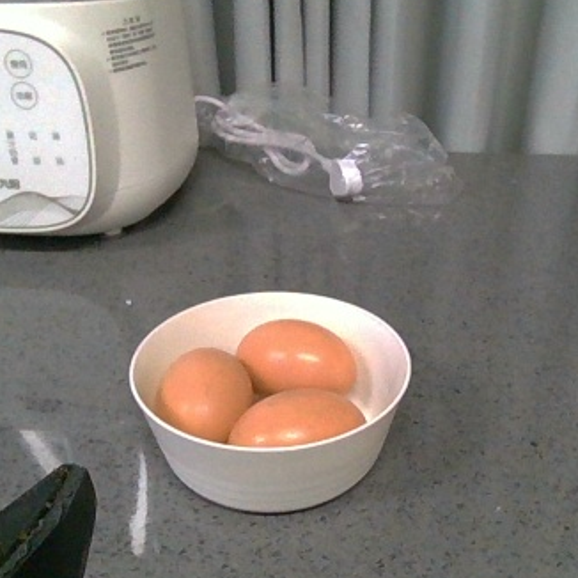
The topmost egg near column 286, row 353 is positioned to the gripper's left.
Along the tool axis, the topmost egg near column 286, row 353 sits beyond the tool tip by 20 cm.
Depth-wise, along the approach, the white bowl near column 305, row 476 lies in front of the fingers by 13 cm.
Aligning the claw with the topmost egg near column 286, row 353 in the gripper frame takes 2 cm to the left and 10 cm down.
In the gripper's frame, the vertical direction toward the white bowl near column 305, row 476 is down.
